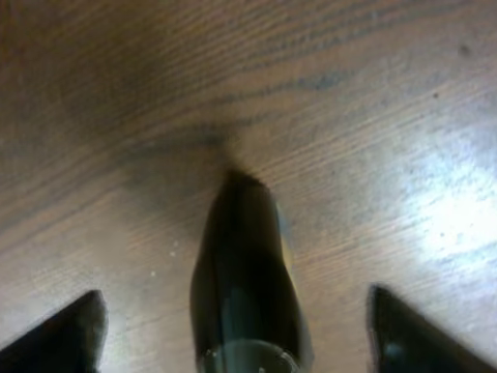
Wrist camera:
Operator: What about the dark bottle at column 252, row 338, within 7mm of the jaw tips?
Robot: No.
